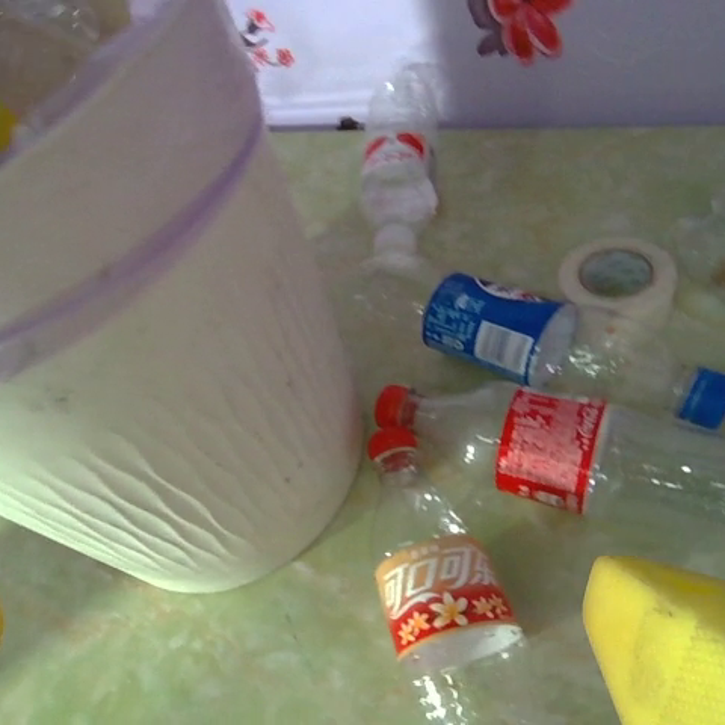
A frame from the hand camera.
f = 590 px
**Which direction, right or left as seen in the image, should the red-capped bottle at (434, 580) be nudged to get it farther from the tape roll at (615, 272)?**
Left

**With y measured upward from the image's bottom edge, is the y of the tape roll at (615, 272) less than the y of the red-labelled bottle at (561, 447)?**
No

**Pushing the red-capped bottle at (434, 580) over toward the red-labelled bottle at (561, 447): left or right, camera view?**
Right

**Calling sorted(objects, key=lambda o: o.y) on pixel coordinates with y pointing down, which is first, the red-labelled bottle at (561, 447) or the tape roll at (615, 272)?**
The tape roll

